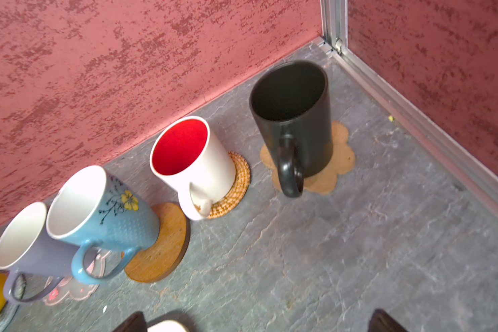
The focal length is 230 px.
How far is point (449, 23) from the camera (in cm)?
24.1
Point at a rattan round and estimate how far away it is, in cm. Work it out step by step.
Location: (238, 185)
Edges: (222, 215), (243, 156)
Size in pixels = √((243 - 222)² + (215 - 156)²) = 63 px
Physical size ≈ 9.0 cm
Depth = focal length · physical size / size in pixels = 230 · 9.0 / 63 = 32.9 cm
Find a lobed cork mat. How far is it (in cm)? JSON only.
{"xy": [340, 158], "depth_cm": 28.5}
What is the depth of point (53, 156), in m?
0.461
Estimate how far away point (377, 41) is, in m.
0.360
